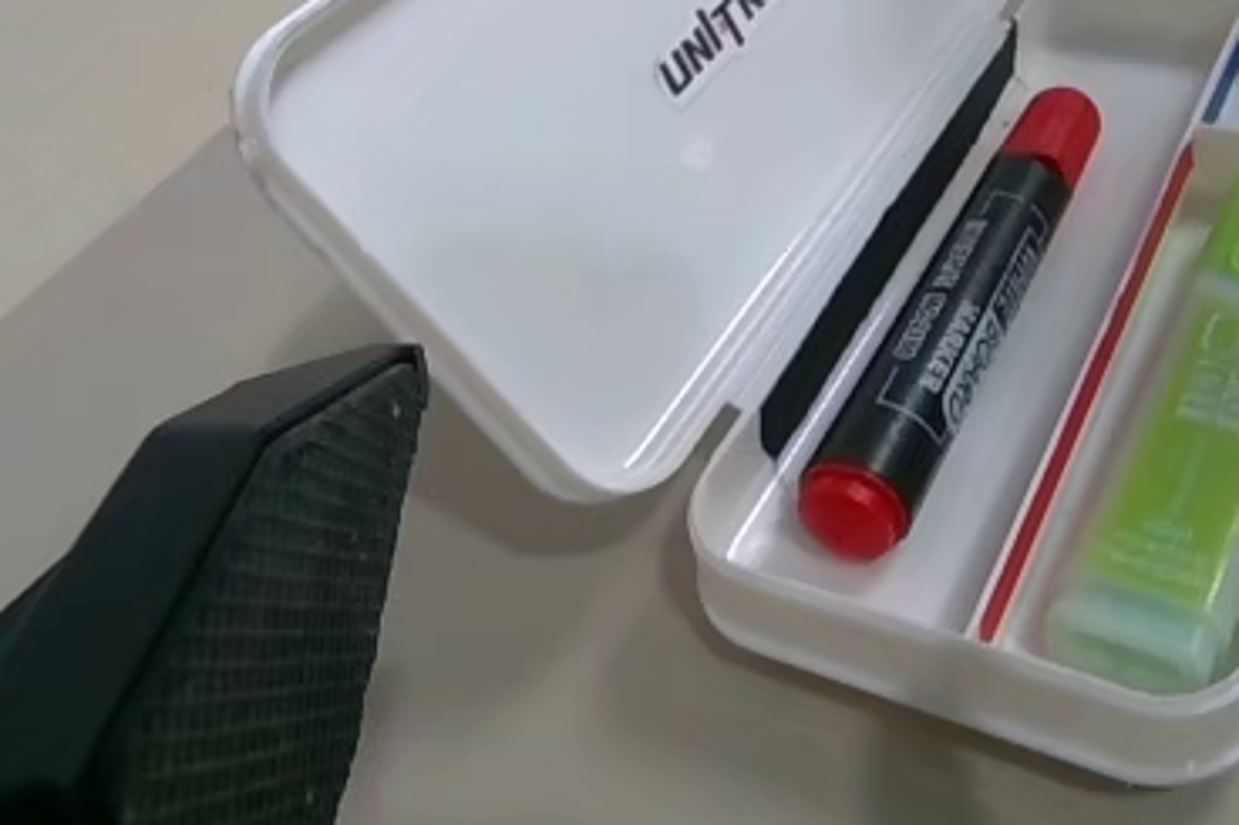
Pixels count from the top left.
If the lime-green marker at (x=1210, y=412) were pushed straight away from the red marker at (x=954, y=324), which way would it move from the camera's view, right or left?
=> right
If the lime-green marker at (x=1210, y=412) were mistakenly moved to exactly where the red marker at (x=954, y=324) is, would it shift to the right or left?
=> left
